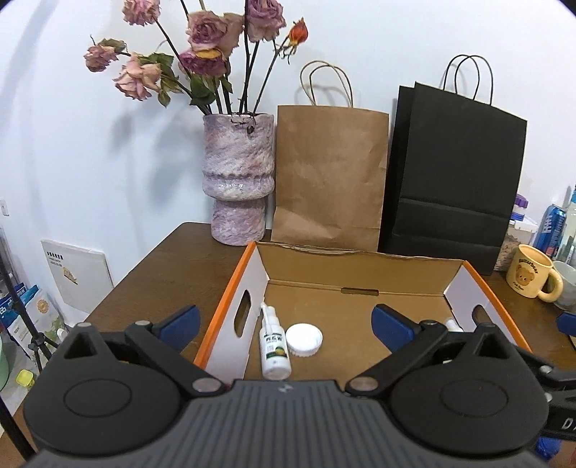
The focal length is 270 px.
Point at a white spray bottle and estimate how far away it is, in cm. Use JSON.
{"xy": [274, 345], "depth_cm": 25.7}
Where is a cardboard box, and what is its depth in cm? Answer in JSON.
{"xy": [360, 284], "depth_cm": 38.7}
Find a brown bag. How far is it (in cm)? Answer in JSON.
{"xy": [329, 176], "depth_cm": 46.6}
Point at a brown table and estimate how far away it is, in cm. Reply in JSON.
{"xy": [155, 273], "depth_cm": 40.3}
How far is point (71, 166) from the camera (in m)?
0.597
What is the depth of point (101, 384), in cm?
4.8
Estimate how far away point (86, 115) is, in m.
0.524
